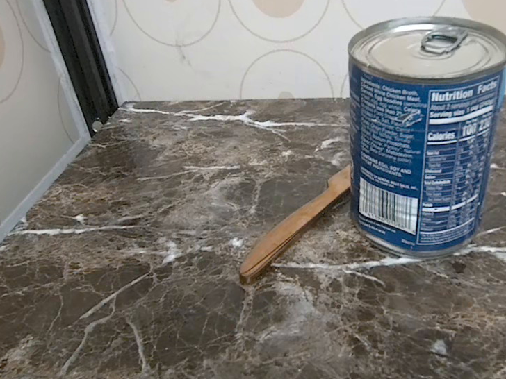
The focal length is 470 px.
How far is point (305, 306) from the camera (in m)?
0.264
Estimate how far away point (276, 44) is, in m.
0.486
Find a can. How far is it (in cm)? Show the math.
Position in the image: (427, 69)
Edge pixels: (349, 137), (494, 137)
Span in pixels = 494 - 349 = 145 px
True span ≈ 7.7 cm
Depth = focal length * true span / span in pixels = 470 * 7.7 / 145 = 25.0 cm
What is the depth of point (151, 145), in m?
0.421
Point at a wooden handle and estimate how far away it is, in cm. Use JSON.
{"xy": [288, 230], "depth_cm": 30.4}
